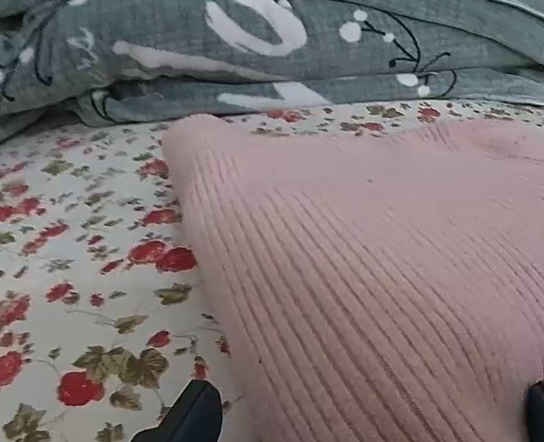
Is point 208,4 located more distant from the camera compared to point 295,427? Format: JSON
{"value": true}
How much distance lies between point 208,4 and point 233,67, point to point in centimeters? Format: JSON
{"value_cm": 6.5}
Depth to point 415,277, please. In centimeters, please. Format: JSON
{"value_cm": 11.5}
Can you measure point 415,277 to point 26,208 in centimeters? Format: JSON
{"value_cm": 26.7}
Report the depth value at point 136,218. In centimeters, please. Format: JSON
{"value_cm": 25.0}
Find the distance between point 233,67 and the camera. In centimeters, please. Format: JSON
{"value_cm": 37.8}
How far does point 295,427 sit from point 171,391 in centimeters? Format: JSON
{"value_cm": 6.2}
